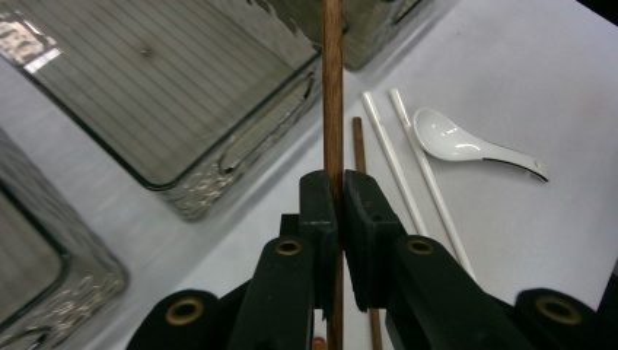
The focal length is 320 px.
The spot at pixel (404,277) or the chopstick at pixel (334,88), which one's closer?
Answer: The spot at pixel (404,277).
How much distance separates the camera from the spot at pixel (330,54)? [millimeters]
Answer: Maybe 86 mm.
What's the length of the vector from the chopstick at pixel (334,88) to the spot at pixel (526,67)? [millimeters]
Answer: Around 327 mm.
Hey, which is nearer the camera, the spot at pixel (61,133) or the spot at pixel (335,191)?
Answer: The spot at pixel (335,191) is closest.
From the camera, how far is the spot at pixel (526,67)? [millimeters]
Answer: Around 318 mm.
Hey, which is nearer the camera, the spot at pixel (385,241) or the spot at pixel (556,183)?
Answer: I'd say the spot at pixel (385,241).
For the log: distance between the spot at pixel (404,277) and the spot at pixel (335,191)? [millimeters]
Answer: Best guess: 34 mm.
